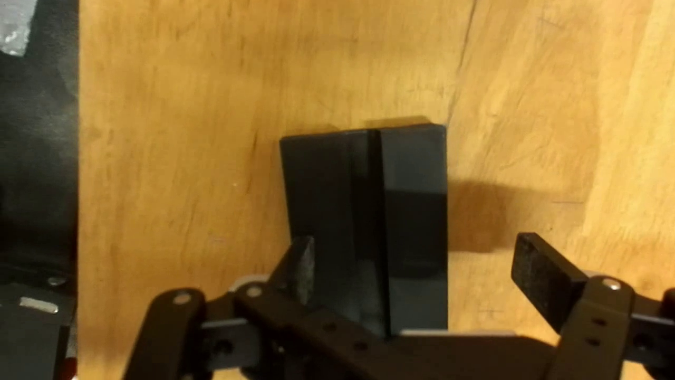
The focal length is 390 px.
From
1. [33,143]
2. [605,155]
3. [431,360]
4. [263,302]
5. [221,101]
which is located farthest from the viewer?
[33,143]

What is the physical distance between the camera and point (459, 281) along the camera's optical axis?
0.183 meters

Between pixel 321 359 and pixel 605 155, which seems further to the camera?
pixel 605 155

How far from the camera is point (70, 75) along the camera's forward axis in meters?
0.214

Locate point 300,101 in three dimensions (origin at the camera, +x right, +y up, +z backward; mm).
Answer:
(-16, 36, -154)

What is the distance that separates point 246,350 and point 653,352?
0.118m

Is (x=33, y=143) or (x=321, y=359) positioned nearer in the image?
(x=321, y=359)

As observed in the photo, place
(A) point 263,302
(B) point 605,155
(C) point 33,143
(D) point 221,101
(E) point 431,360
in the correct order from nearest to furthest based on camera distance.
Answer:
(E) point 431,360 → (A) point 263,302 → (D) point 221,101 → (B) point 605,155 → (C) point 33,143

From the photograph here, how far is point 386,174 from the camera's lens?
5.94 inches

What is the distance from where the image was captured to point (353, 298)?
16.5 cm

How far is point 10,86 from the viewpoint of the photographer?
8.34 inches

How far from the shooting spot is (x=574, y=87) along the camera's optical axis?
0.165 metres

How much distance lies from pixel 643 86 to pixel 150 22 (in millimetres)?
204

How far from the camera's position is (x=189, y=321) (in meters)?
0.096

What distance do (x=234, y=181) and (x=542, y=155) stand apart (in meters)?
0.134

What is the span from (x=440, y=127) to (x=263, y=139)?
0.230 ft

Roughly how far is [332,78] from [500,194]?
3.57 inches

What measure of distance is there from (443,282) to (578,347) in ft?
0.272

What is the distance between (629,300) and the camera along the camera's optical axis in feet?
0.353

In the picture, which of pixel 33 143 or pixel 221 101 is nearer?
pixel 221 101

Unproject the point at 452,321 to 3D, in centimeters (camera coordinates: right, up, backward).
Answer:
(5.5, -6.3, -18.8)

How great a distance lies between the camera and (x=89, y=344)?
169 millimetres

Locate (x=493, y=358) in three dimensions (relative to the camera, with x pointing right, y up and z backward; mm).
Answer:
(35, -38, -88)
